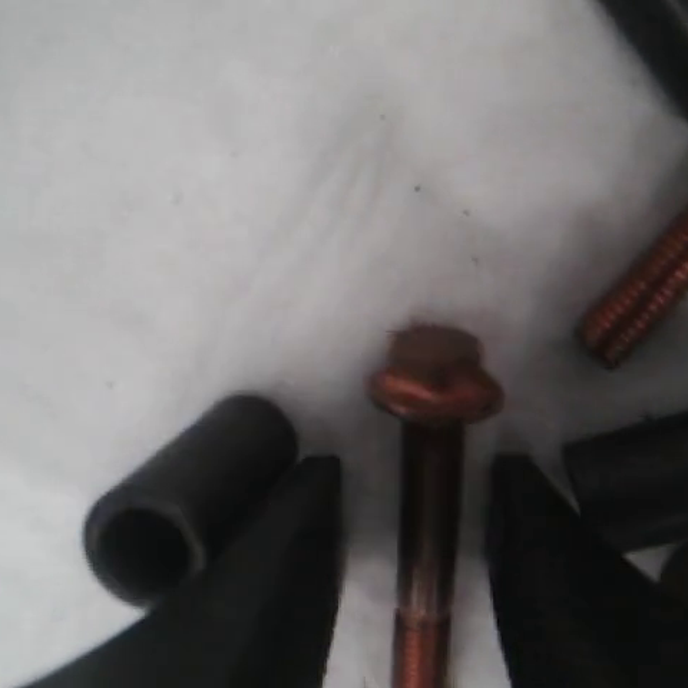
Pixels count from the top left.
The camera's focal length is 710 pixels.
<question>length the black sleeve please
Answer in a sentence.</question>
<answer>It comes to about 35mm.</answer>
